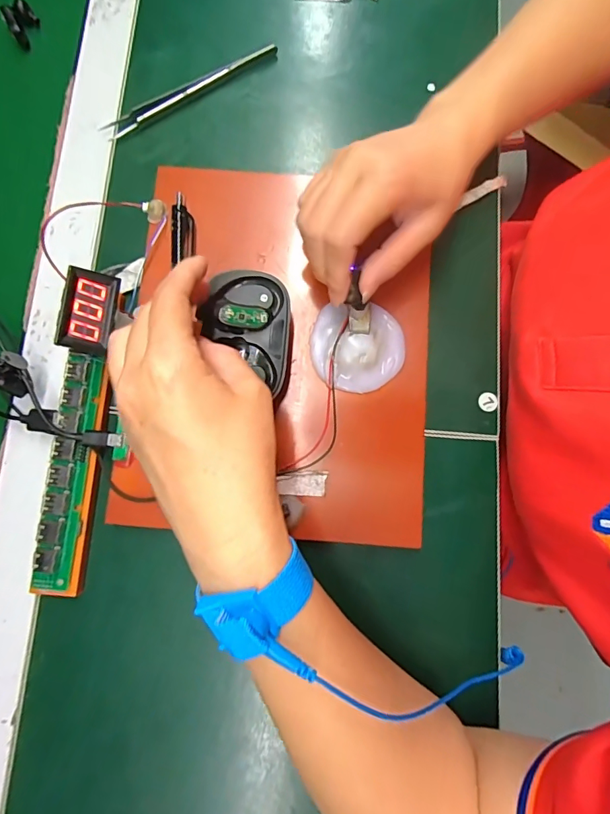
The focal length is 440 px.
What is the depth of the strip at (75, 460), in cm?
28.6
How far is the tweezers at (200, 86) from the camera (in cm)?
34.5
